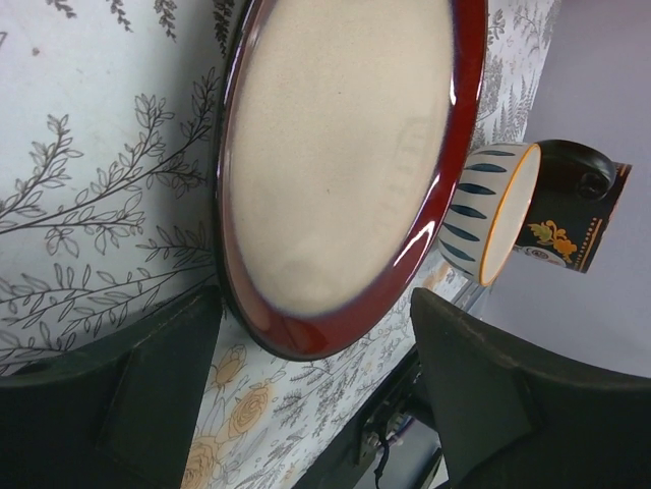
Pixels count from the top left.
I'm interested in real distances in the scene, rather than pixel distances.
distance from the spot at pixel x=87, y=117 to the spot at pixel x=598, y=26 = 52.6 centimetres
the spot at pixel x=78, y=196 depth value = 10.2 centimetres
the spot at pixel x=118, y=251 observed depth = 11.5 centimetres
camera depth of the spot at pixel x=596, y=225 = 32.8 centimetres
